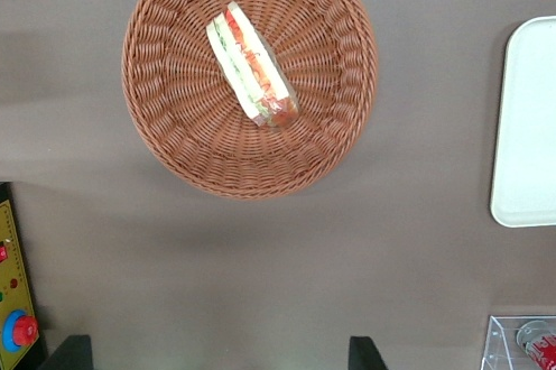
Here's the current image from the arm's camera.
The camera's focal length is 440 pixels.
> Give the pixel coordinates of the basket.
<164, 109>
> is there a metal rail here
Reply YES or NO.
NO.
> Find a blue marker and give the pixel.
Not in frame.
> Where in the image can you see the sandwich?
<251, 65>
